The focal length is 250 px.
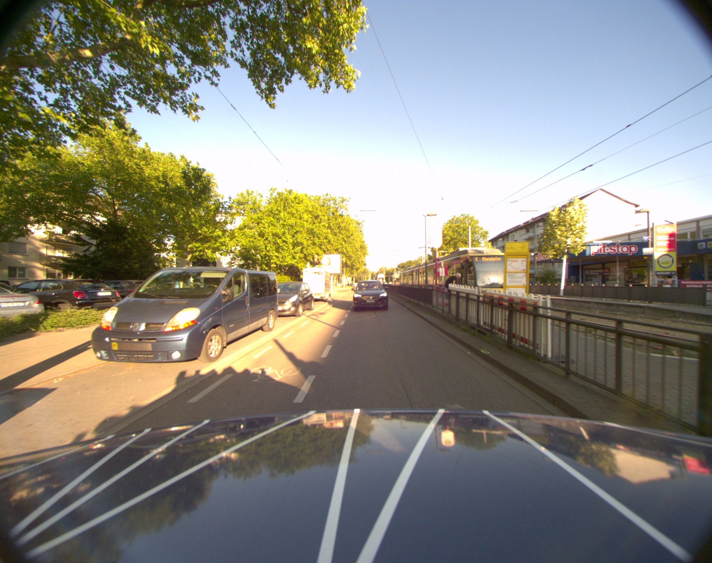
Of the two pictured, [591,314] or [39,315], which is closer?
[39,315]

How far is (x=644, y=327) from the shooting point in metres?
8.35

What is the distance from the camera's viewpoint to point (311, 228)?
3161 centimetres

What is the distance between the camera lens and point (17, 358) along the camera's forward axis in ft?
17.0

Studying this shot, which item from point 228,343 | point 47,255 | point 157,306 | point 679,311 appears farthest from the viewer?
point 47,255

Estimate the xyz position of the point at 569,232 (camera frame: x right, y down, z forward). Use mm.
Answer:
(13707, -3336, 16155)

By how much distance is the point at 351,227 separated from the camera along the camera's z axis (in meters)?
36.9

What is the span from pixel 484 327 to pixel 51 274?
48086 mm

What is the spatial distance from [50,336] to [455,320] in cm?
1137

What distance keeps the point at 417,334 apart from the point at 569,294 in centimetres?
1554

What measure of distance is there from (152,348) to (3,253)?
132 feet

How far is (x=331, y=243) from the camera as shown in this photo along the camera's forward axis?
34.3 metres

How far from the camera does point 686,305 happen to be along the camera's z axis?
35.0 ft

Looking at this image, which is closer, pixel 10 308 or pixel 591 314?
pixel 10 308

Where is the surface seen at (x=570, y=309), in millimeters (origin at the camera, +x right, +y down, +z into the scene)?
(11301, 1342, 13286)

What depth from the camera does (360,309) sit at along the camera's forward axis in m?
14.8

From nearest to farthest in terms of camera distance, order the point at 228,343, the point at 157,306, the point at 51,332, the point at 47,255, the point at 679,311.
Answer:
the point at 157,306 → the point at 228,343 → the point at 51,332 → the point at 679,311 → the point at 47,255

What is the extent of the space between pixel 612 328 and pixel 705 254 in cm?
3761

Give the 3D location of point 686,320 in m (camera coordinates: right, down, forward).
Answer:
(11.70, 1.30, 8.88)

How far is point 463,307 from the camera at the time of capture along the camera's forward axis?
731 cm

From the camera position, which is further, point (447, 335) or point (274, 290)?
point (274, 290)

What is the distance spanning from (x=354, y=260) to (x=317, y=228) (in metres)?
23.1

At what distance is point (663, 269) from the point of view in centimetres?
2060
